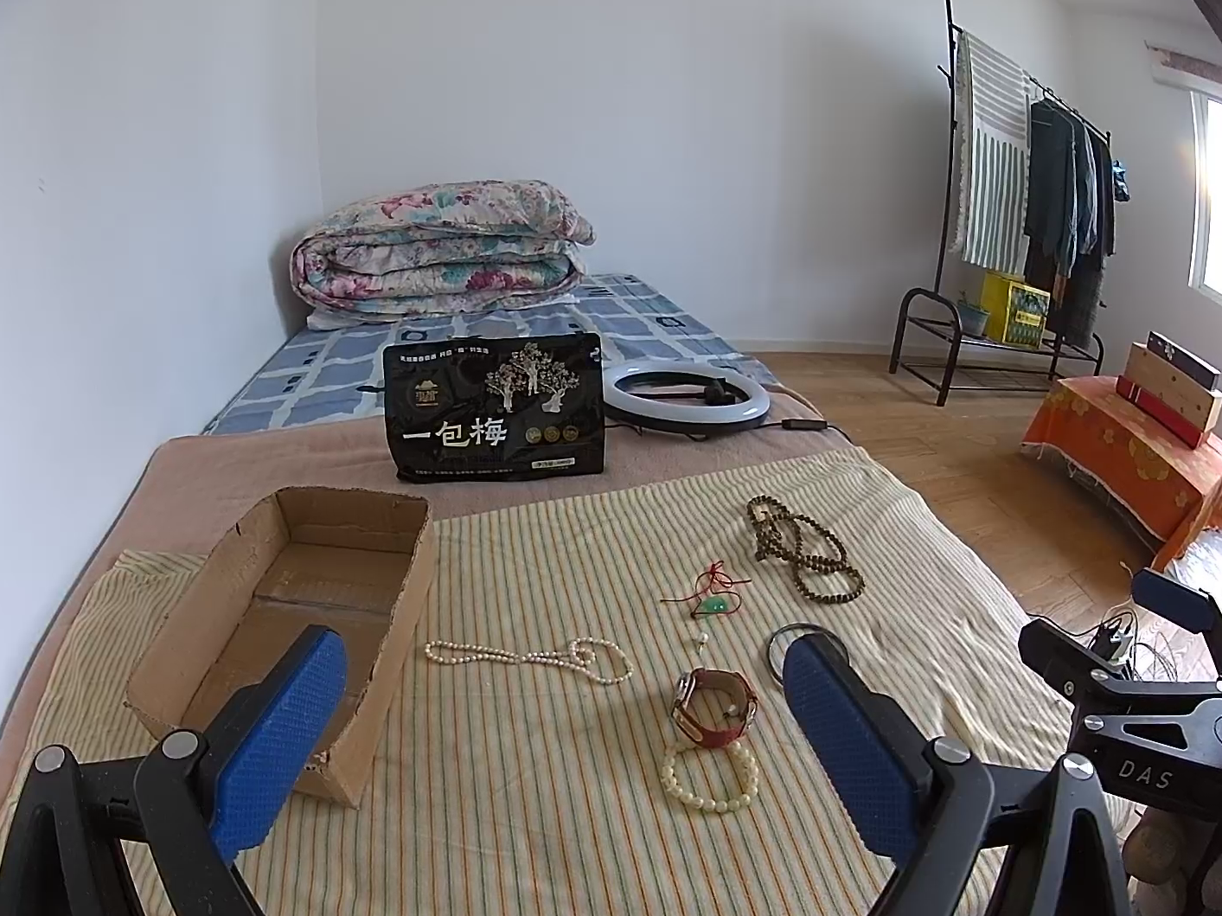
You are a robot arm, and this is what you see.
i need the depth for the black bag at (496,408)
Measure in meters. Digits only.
0.561

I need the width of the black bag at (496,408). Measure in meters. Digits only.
0.150

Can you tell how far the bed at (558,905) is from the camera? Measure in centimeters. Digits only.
21.9

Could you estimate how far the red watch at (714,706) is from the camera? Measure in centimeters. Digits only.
33.2

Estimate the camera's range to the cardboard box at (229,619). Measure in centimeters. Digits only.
36.8

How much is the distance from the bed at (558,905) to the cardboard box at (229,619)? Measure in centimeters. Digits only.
32.9

